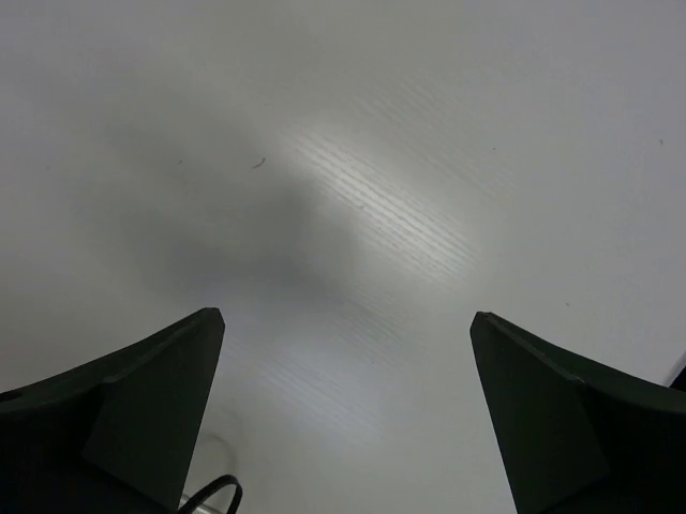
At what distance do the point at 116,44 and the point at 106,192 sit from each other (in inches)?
3.58

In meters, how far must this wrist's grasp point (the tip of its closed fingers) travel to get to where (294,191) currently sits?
0.155

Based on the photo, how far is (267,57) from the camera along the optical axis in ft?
0.877

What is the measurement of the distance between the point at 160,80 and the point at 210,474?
0.912 feet

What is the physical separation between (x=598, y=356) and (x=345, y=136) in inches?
10.20

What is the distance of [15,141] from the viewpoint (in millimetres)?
260

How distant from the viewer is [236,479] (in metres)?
0.310

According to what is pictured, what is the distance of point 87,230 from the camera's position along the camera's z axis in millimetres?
273

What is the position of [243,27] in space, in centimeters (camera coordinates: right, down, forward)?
(-6.7, -14.8, 26.3)

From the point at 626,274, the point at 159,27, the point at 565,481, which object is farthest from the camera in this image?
the point at 626,274

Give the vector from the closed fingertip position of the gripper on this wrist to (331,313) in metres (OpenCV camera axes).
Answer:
(-0.011, 0.015, 0.152)

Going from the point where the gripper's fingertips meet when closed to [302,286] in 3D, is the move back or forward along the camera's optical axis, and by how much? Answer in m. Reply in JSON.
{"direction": "forward", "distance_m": 0.146}

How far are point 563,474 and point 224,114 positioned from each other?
0.263 m

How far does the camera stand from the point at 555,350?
10.3cm

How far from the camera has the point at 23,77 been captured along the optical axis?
254 millimetres

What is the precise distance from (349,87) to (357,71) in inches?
0.45

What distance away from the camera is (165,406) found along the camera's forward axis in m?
0.105

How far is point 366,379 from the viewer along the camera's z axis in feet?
1.025

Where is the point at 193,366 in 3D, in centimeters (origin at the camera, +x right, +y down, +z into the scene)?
(-4.6, 3.1, 12.4)

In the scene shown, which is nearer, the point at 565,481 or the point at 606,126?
the point at 565,481

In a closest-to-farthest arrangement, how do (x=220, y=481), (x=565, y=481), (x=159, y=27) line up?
1. (x=565, y=481)
2. (x=159, y=27)
3. (x=220, y=481)

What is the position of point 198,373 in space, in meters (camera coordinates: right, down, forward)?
(-0.046, 0.034, 0.128)

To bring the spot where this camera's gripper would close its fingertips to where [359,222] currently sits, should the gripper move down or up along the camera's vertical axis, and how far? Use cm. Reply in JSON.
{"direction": "up", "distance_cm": 4.9}

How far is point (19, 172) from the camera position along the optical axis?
0.863 feet

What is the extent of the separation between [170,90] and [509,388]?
0.854 ft

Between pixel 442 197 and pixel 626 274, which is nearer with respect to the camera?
pixel 442 197

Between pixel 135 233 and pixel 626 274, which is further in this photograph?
pixel 626 274
